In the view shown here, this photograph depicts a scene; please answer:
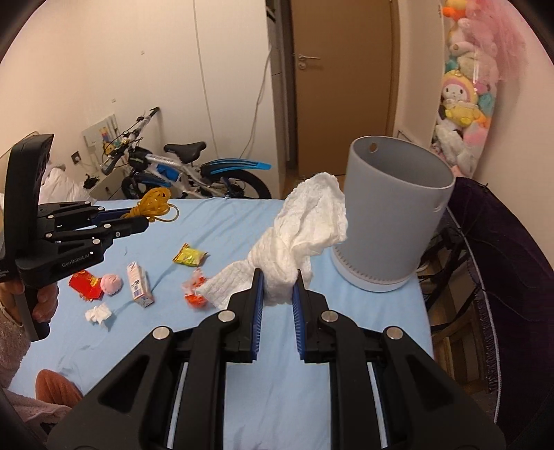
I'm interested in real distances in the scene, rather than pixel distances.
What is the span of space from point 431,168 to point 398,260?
222 millimetres

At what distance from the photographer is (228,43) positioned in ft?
2.67

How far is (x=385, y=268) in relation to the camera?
0.39 metres

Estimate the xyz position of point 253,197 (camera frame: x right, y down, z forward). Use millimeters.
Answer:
(-135, -146, 1253)

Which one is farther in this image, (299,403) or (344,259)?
(344,259)

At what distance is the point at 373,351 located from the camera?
6.4cm

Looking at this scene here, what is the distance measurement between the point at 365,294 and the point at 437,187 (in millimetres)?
294

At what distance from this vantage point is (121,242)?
62.3cm

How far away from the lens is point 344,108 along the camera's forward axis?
136.5 cm

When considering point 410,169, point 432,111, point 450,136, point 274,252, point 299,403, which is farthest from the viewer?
point 432,111

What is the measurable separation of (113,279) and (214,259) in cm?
31.4

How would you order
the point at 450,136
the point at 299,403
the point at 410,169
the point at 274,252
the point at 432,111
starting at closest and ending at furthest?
1. the point at 274,252
2. the point at 299,403
3. the point at 410,169
4. the point at 450,136
5. the point at 432,111

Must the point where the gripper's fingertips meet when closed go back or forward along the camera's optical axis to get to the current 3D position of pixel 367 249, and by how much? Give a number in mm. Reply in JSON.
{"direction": "forward", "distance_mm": 259}

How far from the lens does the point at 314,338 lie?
0.231 ft

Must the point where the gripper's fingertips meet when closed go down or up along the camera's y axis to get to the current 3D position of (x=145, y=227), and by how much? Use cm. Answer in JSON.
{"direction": "up", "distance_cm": 3.1}

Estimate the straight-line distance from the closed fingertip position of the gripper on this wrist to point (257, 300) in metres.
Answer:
0.04

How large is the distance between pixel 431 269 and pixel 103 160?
8.100 feet

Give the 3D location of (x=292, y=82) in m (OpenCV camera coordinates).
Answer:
(0.116, -1.044, 1.347)

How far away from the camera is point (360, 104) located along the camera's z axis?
1.35 meters

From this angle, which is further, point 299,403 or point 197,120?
point 197,120

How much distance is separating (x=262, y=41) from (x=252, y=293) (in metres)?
1.20

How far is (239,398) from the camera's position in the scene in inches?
11.59

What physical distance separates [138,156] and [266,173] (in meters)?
0.82

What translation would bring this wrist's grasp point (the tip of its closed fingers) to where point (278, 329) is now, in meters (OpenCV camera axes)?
(0.002, 0.185, 0.275)

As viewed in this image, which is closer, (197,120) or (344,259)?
(344,259)

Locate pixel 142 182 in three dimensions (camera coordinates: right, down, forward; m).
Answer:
(-0.903, -0.270, 1.217)

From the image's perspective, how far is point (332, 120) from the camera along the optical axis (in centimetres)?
143.0
